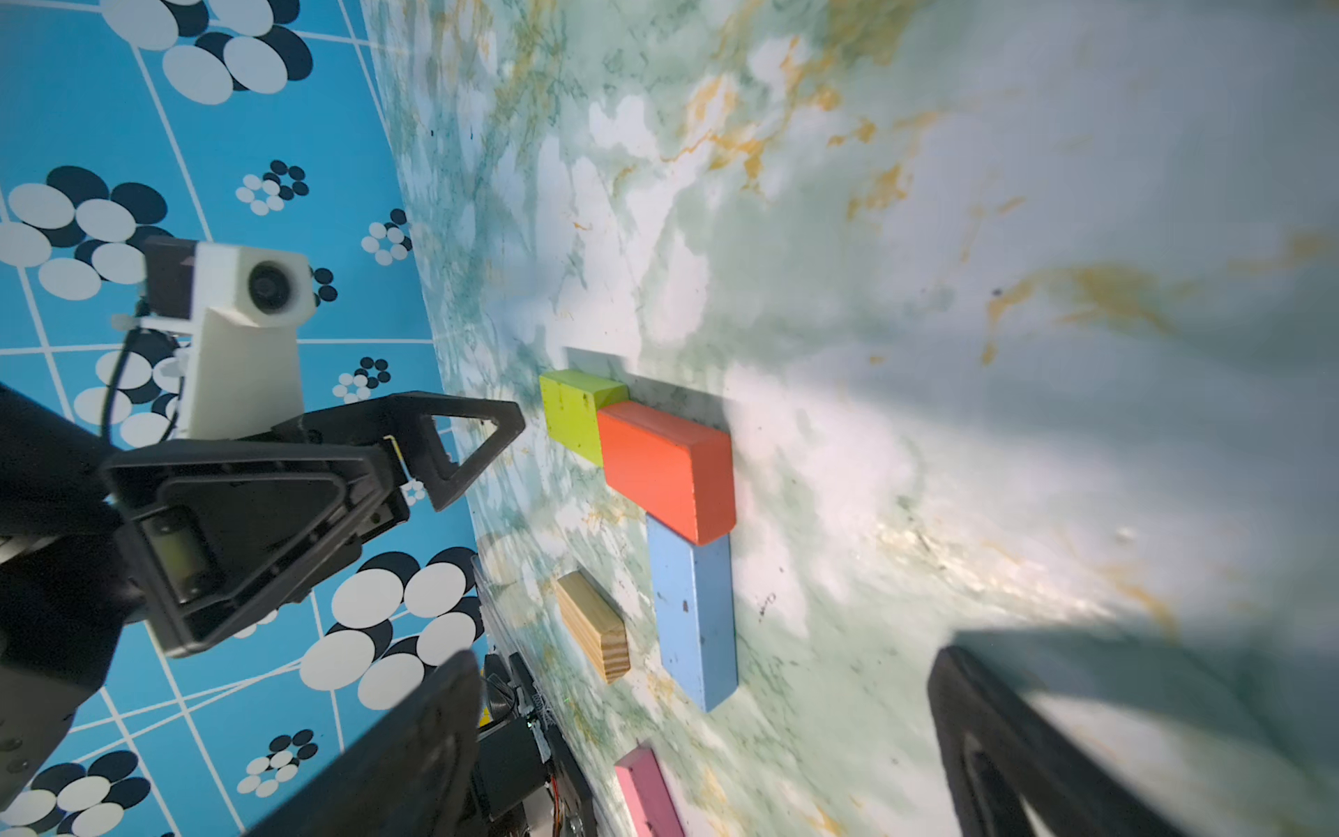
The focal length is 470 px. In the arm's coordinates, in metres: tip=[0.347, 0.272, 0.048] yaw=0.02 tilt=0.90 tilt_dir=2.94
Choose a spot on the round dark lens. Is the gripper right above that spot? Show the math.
Round dark lens: at (259, 291)
Spot straight below the gripper: (818, 594)
Offset right in the image ~ -0.226 m
Offset up in the image ~ 0.063 m
Image right, in the arm's axes = (cos(yaw), sin(yaw)) = (cos(0.02), sin(0.02)) = (1.000, 0.020)
Image up, in the arm's axes = (-sin(yaw), cos(yaw)) = (-0.020, 1.000)
Move = offset right * image right + offset up * image up = -0.226 * (1.000, 0.020) + 0.063 * (-0.020, 1.000) = (-0.227, 0.058) m
New position = tip + move = (0.347, 0.272) + (-0.227, 0.058) = (0.120, 0.330) m
Distance to move = sqrt((-0.227)**2 + 0.058**2) = 0.234 m
Lined up (within 0.02 m)? 0.234 >= 0.02, so no
